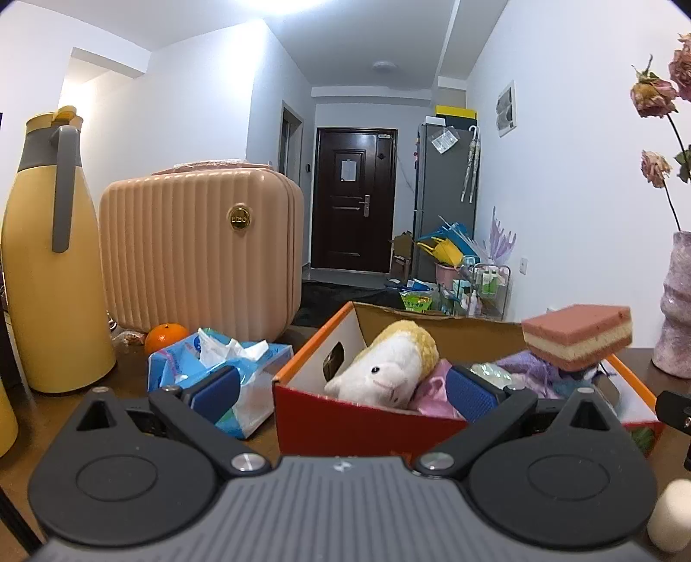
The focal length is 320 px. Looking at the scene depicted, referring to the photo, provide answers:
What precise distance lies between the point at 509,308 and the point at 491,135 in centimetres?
141.2

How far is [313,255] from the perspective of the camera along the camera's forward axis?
4.774 metres

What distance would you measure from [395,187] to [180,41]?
335.6 centimetres

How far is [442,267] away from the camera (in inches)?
100.15

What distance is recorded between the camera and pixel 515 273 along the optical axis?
171.8 centimetres

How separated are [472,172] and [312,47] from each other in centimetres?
215.8

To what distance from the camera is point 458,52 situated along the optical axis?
7.610 feet

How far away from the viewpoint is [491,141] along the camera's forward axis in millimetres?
2161

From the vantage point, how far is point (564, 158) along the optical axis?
1.110 m

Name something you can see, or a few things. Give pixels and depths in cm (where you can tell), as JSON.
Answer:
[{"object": "pink ribbed case", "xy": [199, 251], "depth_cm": 36.7}, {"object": "blue tissue pack", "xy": [250, 371], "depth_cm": 26.5}, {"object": "orange", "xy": [166, 337]}, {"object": "tall yellow jug", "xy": [52, 260]}]

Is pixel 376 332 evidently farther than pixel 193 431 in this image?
Yes

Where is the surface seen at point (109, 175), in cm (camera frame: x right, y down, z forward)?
(-249.8, -120.4, 262.0)

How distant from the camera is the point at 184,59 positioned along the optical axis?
2.249 m

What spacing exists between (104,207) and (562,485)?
20.85 inches

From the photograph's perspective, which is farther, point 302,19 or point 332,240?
point 332,240

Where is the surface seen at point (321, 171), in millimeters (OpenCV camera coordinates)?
(-331, -1689, 4462)

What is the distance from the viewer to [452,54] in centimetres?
238.5

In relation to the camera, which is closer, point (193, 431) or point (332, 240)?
point (193, 431)
